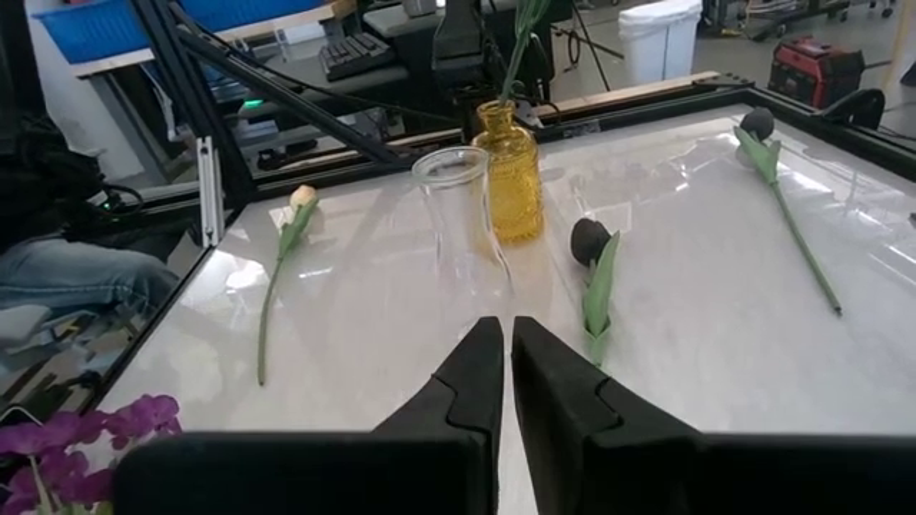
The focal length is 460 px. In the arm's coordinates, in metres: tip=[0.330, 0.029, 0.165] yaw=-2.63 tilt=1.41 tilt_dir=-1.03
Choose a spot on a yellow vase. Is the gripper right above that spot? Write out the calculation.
Yellow vase: at (517, 212)
Going straight down, the gripper lands: below the picture
Error right in the picture ≈ 0.016 m
Error up in the picture ≈ 0.319 m
Picture right, in the arm's axes = (cos(yaw), sin(yaw)) = (cos(-2.63), sin(-2.63)) = (-0.872, -0.490)
Picture up, in the arm's axes = (-sin(yaw), cos(yaw)) = (0.490, -0.872)
Move = error right · picture right + error up · picture up = 0.016 · (-0.872, -0.490) + 0.319 · (0.490, -0.872) = (0.142, -0.286) m
New position = tip + move = (0.330, 0.029) + (0.142, -0.286) = (0.472, -0.257) m
Length of the move = √(0.142² + (-0.286)²) = 0.319 m
Lined up (within 0.02 m)? 0.319 ≥ 0.02, so no
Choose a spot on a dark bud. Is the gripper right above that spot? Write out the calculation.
Dark bud: at (590, 238)
Going straight down, the gripper lands: below the picture
Error right in the picture ≈ 0.071 m
Error up in the picture ≈ 0.256 m
Picture right, in the arm's axes = (cos(yaw), sin(yaw)) = (cos(-2.63), sin(-2.63)) = (-0.872, -0.490)
Picture up, in the arm's axes = (-sin(yaw), cos(yaw)) = (0.490, -0.872)
Move = error right · picture right + error up · picture up = 0.071 · (-0.872, -0.490) + 0.256 · (0.490, -0.872) = (0.064, -0.258) m
New position = tip + move = (0.330, 0.029) + (0.064, -0.258) = (0.394, -0.229) m
Length of the move = √(0.064² + (-0.258)²) = 0.266 m
Lined up (within 0.02 m)? 0.266 ≥ 0.02, so no
